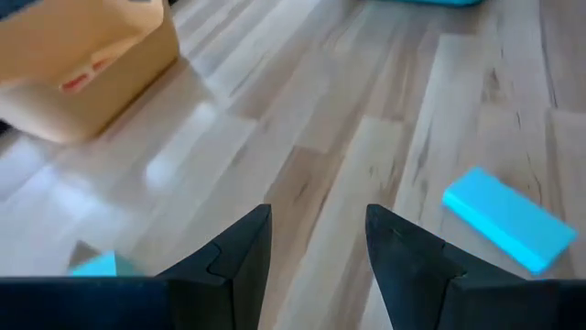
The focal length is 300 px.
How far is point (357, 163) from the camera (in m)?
0.225
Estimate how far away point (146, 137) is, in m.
0.281
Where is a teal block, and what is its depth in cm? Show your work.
Pixel: (515, 224)
Edges: (491, 239), (523, 197)
Size in pixels = sqrt((523 - 491)^2 + (239 - 197)^2) = 53 px
Real size ≈ 3.1 cm
Depth = focal length * real size / size in pixels = 300 * 3.1 / 53 = 17.5 cm
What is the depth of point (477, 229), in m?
0.180
